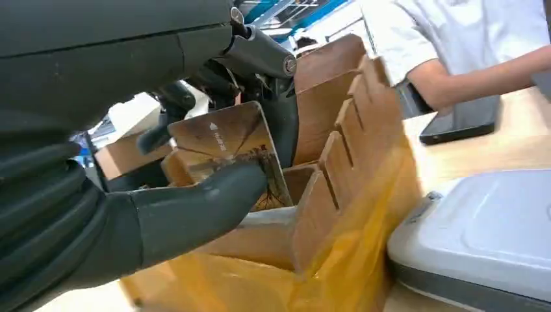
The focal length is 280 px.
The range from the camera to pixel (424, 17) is 69.9 cm.
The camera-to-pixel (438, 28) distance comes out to 70.0 cm.
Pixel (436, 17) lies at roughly 69.9 cm from the camera.
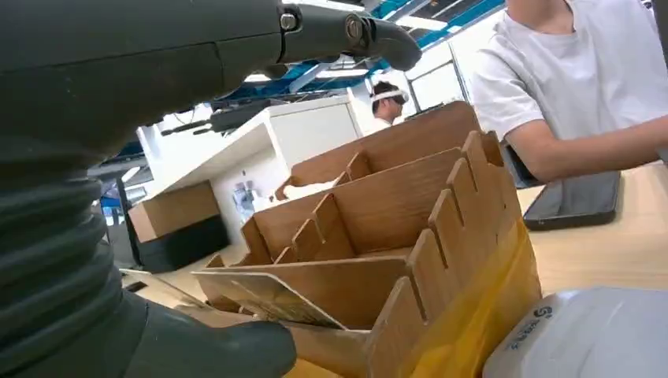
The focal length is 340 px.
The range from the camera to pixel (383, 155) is 26.3 cm.
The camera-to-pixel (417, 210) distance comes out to 21.6 cm.
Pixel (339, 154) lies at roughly 29.2 cm from the camera.
